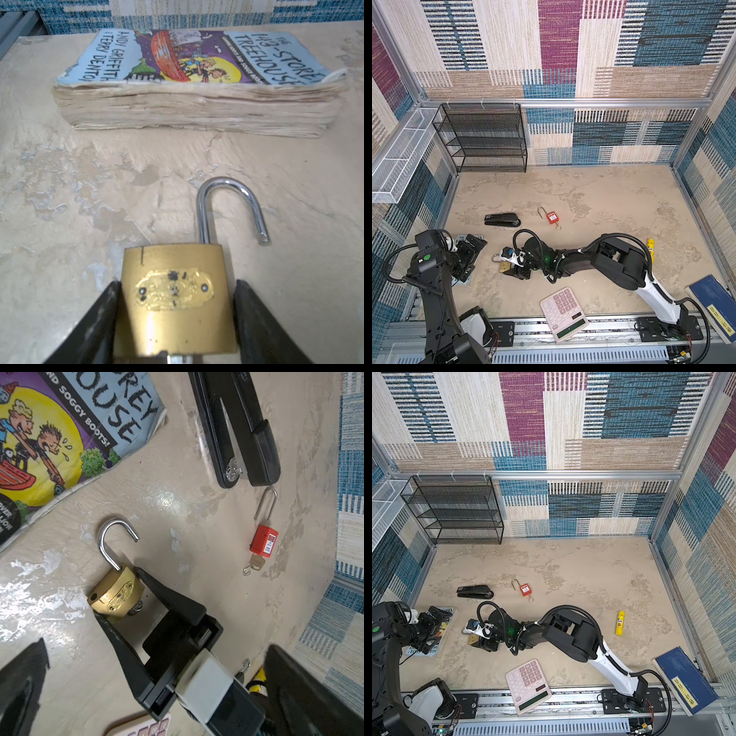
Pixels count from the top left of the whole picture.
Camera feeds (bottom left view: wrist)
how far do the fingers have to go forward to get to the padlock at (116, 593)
Close to 10.3 cm.
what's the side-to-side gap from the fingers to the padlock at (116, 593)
For the padlock at (116, 593): 3.4 cm to the left.
